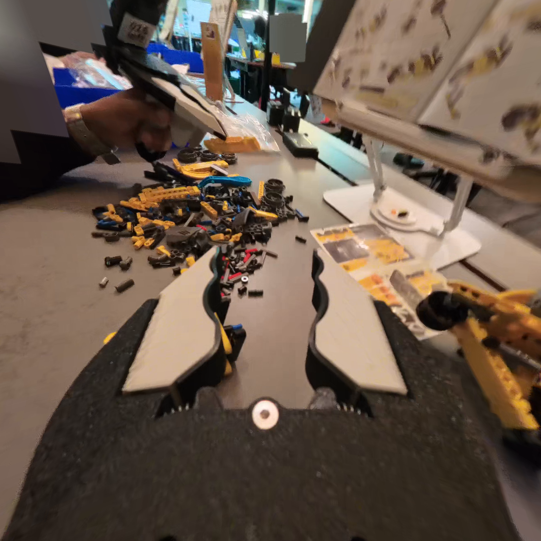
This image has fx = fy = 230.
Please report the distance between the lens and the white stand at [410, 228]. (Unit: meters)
0.358 meters.
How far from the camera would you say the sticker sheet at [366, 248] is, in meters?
0.319 meters.
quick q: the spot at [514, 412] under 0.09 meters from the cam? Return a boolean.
False
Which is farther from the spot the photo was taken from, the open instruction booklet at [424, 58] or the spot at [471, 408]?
The open instruction booklet at [424, 58].
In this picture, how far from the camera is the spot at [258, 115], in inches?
35.3 inches.
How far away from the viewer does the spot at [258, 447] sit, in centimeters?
4.7 centimeters.
